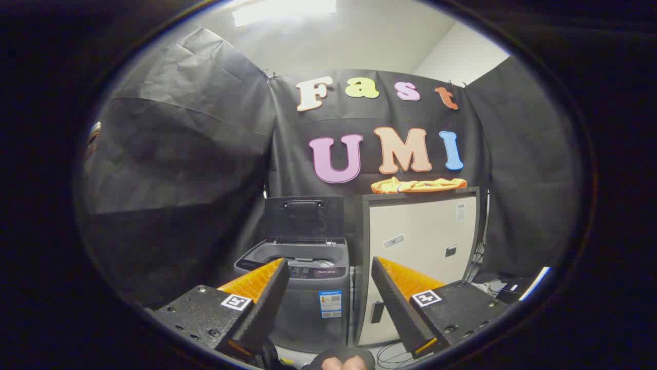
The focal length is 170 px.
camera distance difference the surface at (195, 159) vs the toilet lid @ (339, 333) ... toilet lid not found
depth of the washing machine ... 34.6 cm
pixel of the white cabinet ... (421, 241)
